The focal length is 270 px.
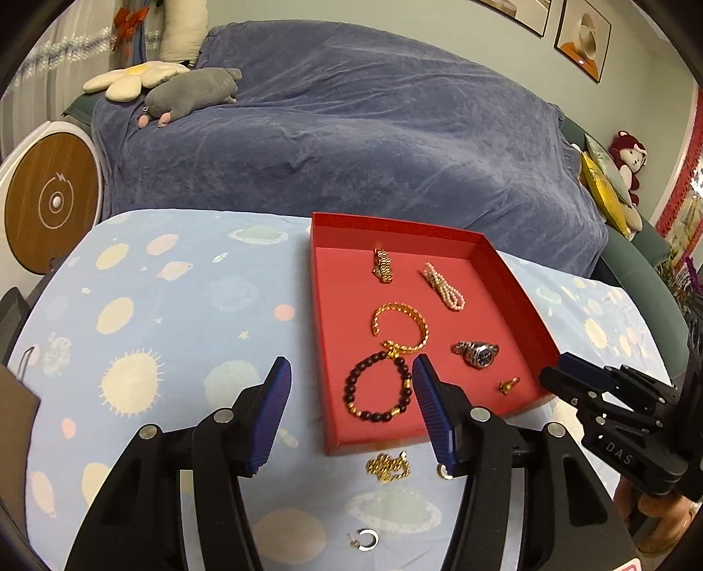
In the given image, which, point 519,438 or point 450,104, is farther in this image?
point 450,104

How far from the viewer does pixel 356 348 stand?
240 millimetres

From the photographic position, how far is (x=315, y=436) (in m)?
0.180

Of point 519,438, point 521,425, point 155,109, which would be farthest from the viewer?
point 155,109

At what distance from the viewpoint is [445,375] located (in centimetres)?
23.7

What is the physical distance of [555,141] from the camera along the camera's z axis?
1.028 m

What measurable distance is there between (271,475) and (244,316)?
0.143 metres

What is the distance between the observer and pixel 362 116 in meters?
0.897

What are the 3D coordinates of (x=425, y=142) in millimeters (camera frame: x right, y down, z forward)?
(252, -532, 816)

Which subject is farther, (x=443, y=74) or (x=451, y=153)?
(x=443, y=74)

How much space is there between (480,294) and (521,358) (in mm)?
101

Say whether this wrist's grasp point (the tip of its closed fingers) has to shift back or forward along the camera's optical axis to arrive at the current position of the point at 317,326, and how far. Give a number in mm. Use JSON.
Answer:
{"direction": "forward", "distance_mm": 81}

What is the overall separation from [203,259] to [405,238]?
0.808ft

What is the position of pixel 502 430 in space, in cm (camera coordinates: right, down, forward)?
(4.6, 4.1, 6.7)

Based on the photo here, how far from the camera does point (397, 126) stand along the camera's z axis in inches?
34.85

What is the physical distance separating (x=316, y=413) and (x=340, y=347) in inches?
2.53

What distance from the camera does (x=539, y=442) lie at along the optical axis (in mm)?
62

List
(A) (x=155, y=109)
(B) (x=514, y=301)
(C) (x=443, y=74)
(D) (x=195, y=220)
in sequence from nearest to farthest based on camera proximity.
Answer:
(B) (x=514, y=301) < (D) (x=195, y=220) < (A) (x=155, y=109) < (C) (x=443, y=74)

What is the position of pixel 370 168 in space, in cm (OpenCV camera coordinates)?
(5.1, -36.9, 72.9)

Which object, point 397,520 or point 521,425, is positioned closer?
point 397,520

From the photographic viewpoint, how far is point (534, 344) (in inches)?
9.97

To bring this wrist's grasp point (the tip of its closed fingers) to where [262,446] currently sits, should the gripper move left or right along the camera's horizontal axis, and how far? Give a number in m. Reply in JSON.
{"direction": "left", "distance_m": 0.028}

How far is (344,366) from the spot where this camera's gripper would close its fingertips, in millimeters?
98

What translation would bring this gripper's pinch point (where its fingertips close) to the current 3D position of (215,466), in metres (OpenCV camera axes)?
(-0.035, 0.010, -0.077)

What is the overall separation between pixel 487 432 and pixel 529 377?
0.247 m

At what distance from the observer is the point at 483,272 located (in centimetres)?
34.4

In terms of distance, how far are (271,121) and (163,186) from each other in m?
0.415
